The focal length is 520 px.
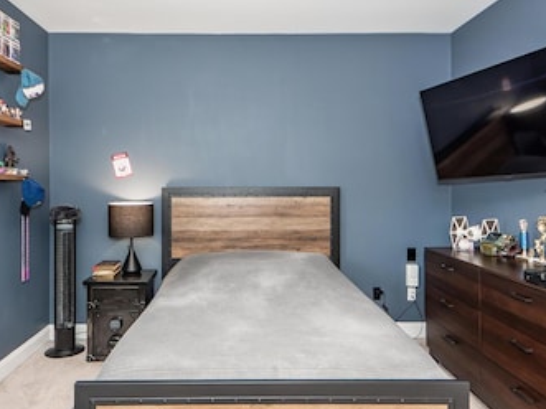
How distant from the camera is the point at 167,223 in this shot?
4.32 metres

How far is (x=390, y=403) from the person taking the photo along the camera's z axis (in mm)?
1905

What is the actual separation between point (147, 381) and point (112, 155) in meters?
2.87

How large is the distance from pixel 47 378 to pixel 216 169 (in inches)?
82.6

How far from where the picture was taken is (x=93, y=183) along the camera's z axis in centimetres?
436

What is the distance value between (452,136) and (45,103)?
3.19 meters

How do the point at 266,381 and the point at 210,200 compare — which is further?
the point at 210,200

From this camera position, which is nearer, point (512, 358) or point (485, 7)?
point (512, 358)

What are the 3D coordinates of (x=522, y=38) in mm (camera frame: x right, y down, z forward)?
(1600, -1060, 3628)

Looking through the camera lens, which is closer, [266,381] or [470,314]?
[266,381]

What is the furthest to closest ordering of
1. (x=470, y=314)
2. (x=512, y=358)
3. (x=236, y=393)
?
1. (x=470, y=314)
2. (x=512, y=358)
3. (x=236, y=393)

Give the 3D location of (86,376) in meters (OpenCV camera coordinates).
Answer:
(-1.30, 1.20, 3.48)

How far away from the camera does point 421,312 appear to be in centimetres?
457

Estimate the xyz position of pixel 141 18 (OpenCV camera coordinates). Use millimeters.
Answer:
(-1023, -1411, 4070)

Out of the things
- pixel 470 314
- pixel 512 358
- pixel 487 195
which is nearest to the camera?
pixel 512 358

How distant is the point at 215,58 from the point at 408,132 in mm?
1738

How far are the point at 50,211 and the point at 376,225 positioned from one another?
276cm

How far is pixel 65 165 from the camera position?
4362 millimetres

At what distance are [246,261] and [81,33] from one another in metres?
2.41

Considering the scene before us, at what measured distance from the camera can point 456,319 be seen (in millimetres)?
3398

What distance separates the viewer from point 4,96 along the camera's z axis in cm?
355

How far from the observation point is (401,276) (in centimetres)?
457

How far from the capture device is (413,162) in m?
4.60
